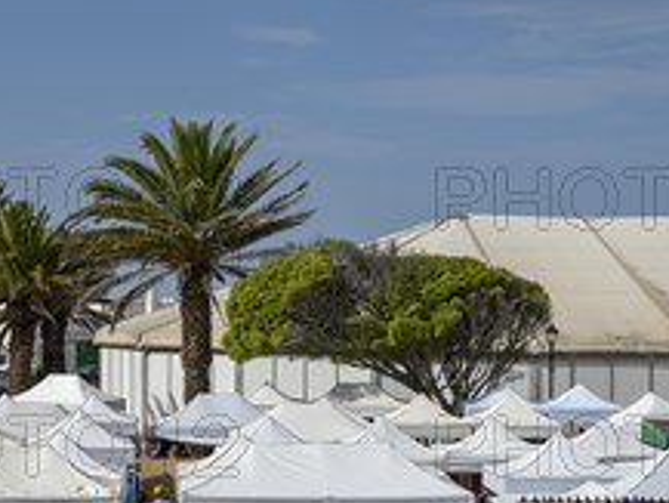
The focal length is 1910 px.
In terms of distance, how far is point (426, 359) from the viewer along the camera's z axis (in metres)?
50.0

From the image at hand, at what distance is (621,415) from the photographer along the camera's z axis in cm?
3585

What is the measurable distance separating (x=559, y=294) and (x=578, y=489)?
135 feet

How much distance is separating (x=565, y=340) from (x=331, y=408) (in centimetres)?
3056

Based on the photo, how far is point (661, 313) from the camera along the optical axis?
63190 millimetres

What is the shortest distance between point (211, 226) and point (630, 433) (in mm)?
15953

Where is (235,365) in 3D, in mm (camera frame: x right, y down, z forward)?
(-3165, 3670, 61572)

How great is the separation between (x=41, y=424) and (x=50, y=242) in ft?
60.7

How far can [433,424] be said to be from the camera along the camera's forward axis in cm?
3360

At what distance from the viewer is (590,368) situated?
197 ft

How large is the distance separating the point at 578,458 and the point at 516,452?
266cm

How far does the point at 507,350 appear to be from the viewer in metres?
50.8

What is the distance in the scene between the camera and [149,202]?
43.9 meters

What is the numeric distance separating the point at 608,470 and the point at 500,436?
373 cm

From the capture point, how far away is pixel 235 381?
2477 inches

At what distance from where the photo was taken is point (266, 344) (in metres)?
52.5

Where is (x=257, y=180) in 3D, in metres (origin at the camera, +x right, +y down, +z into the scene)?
(-1.77, -1.63, 44.17)

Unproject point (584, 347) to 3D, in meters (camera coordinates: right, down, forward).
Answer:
(7.64, 2.95, 60.15)
